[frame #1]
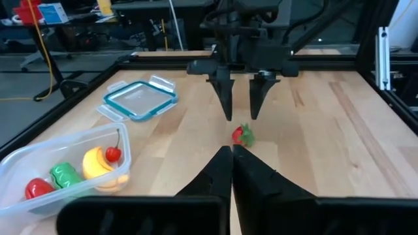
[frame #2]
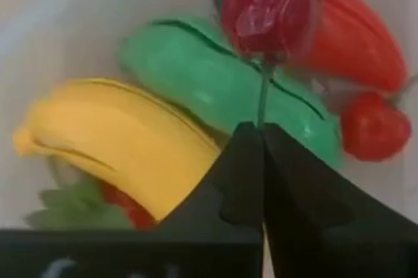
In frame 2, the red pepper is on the right.
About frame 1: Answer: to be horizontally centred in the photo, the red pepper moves right.
